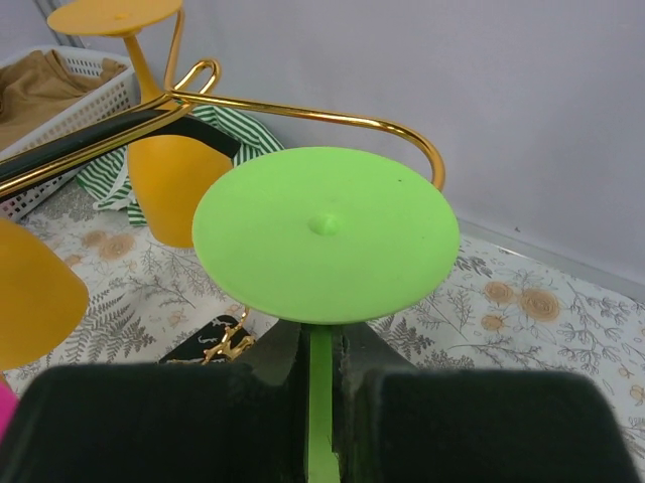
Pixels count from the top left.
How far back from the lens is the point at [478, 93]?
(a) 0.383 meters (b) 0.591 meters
a
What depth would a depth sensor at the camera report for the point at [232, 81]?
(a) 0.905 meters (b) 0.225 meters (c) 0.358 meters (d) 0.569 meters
d
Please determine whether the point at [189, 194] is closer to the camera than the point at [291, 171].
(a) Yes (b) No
b
